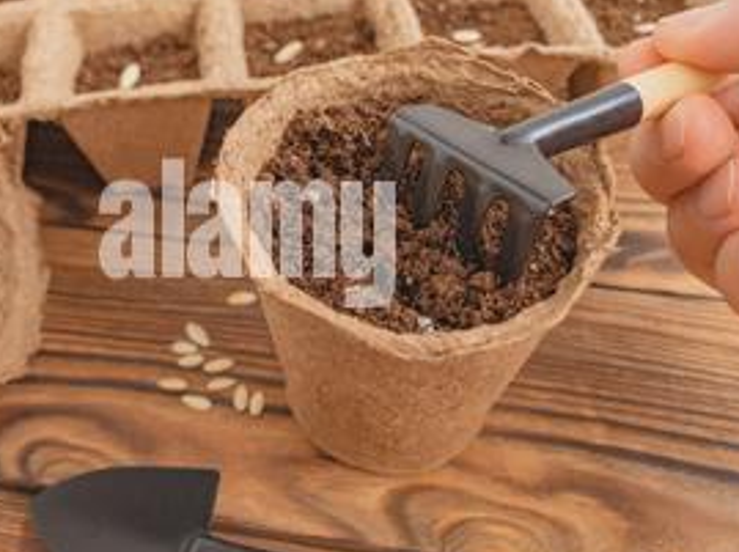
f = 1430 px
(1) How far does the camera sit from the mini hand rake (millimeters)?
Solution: Looks like 299 mm.
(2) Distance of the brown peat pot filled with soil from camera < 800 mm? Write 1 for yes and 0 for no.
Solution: 1
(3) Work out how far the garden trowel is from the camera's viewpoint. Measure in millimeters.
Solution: I'd estimate 327 mm.
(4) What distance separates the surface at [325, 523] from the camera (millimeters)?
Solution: 338 mm.
